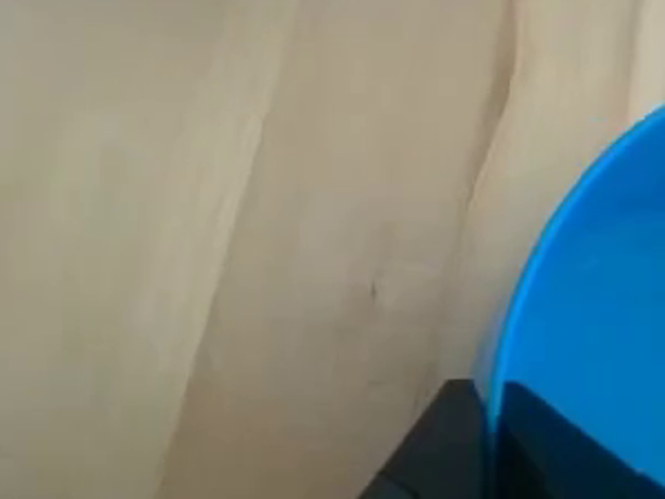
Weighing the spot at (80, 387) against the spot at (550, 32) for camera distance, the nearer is the spot at (80, 387).
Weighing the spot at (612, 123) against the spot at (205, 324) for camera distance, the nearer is the spot at (205, 324).
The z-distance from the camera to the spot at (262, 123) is 17.6 centimetres.
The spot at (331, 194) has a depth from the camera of 17.5 centimetres.
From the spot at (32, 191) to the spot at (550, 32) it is 13.8 centimetres.
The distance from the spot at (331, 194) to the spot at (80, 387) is 7.0 centimetres.
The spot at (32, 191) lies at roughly 16.0 centimetres from the camera.
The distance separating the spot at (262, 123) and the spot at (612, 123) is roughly 9.7 centimetres.
